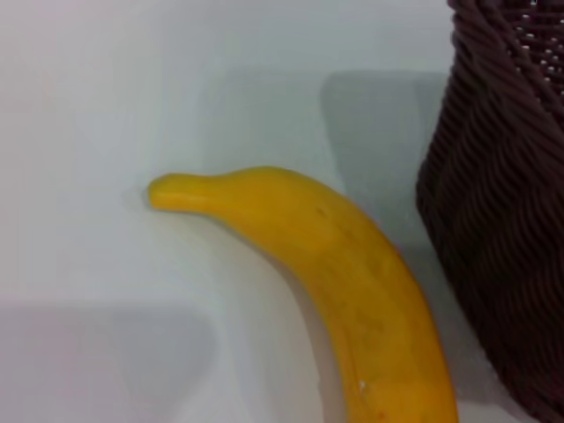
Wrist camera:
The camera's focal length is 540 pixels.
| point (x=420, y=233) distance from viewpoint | 275 millimetres |
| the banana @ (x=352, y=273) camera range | 205 millimetres |
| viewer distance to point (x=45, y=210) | 221 millimetres |
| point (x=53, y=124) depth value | 244 millimetres |
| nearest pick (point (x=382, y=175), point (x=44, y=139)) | point (x=44, y=139) |
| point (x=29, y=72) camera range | 255 millimetres |
